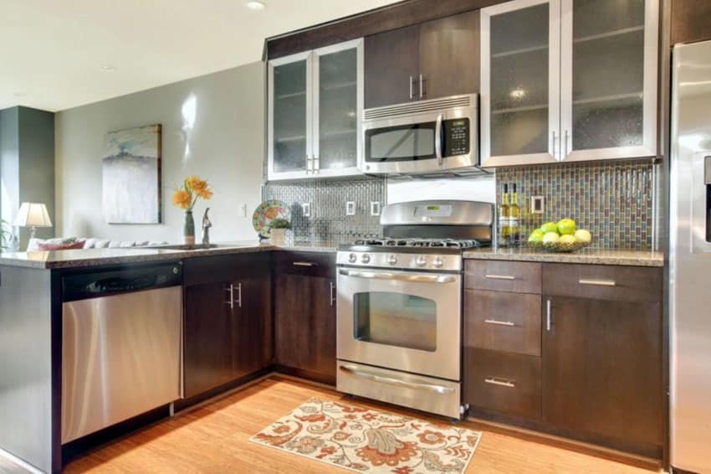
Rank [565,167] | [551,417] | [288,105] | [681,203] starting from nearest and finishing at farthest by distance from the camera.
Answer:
[681,203], [551,417], [565,167], [288,105]

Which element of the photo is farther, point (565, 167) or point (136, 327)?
point (565, 167)

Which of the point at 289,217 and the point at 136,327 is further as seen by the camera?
the point at 289,217

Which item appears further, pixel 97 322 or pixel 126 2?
pixel 126 2

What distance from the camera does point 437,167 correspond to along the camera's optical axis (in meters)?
2.53

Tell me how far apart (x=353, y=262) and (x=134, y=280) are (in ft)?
3.78

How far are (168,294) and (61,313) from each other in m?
0.53

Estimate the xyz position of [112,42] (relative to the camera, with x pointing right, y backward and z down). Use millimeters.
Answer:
(-1892, -3326, -1514)

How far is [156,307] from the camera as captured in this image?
217cm

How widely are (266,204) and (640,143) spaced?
2529 mm

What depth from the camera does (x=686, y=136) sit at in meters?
1.68

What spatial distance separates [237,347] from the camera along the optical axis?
2672 mm

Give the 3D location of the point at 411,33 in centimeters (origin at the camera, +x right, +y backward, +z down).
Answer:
(35, -265, -126)

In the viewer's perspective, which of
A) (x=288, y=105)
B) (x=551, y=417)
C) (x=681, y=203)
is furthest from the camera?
(x=288, y=105)

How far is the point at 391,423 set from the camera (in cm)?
225

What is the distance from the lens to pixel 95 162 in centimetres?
502

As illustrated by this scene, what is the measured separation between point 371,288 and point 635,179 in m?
1.55

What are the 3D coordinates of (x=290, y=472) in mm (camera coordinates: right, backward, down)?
(-273, -1797, 990)

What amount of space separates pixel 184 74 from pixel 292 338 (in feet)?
9.18

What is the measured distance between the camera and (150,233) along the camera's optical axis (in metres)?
4.55

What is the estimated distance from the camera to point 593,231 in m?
2.41

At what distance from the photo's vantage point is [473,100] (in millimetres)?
2422

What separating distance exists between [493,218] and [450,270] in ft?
2.17
